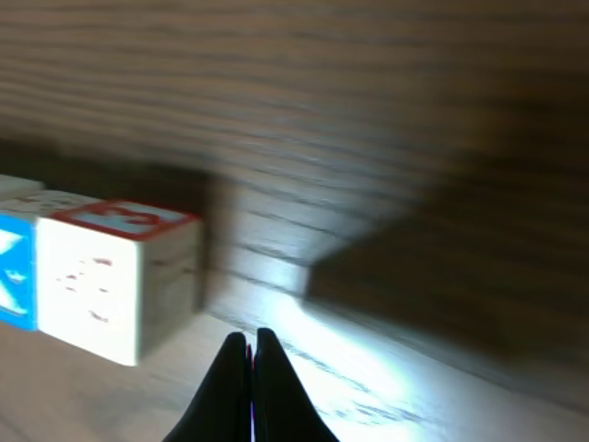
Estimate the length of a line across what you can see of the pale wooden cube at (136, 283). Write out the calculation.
Actual size ≈ 4.0 cm
Edges: (37, 280), (197, 285)
Size in pixels = √((197 - 37)² + (285 - 280)²) = 160 px
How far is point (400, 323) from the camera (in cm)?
10.2
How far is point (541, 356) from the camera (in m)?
0.090
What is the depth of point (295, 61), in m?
0.103
